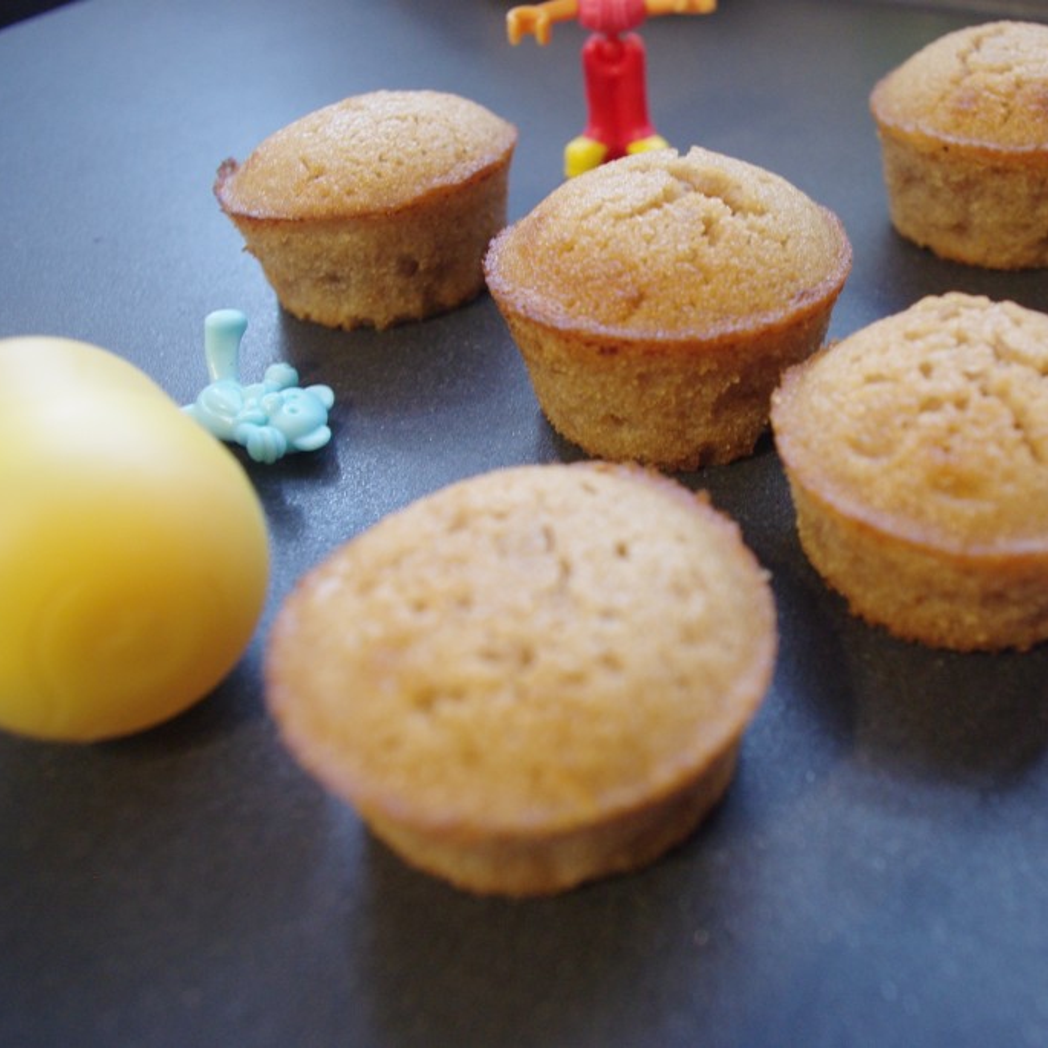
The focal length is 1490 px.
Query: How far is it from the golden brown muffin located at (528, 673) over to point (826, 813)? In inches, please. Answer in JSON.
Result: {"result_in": 1.5}
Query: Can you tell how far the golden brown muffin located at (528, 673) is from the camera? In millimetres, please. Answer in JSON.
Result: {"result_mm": 138}
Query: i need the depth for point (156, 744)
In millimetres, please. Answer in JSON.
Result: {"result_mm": 161}
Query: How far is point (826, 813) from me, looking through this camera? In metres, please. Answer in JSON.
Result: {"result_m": 0.155}
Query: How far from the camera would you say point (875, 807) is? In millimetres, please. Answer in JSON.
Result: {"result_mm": 155}
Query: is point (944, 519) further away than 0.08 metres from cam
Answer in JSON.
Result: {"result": true}
